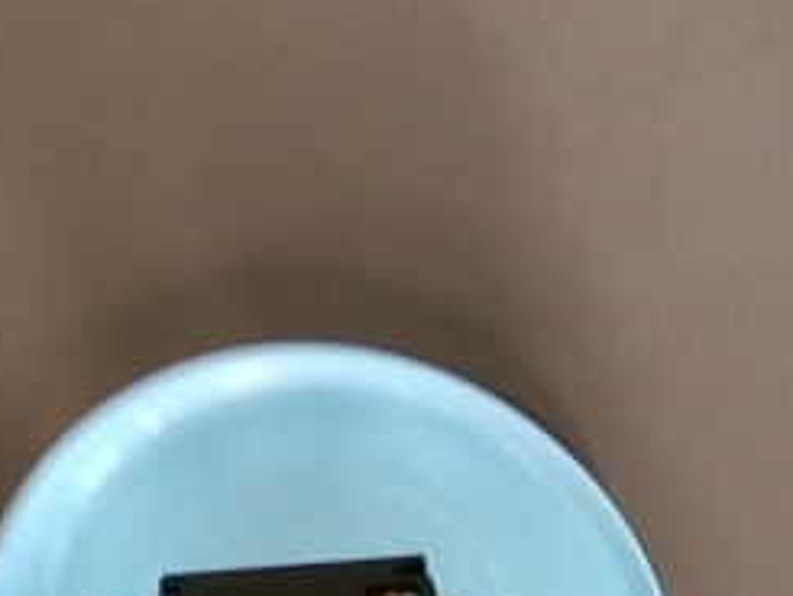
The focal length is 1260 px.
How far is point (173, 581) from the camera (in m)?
0.157
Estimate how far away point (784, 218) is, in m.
0.314
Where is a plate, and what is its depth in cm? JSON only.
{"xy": [257, 455], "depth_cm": 32.2}
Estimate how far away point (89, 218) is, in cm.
33.4
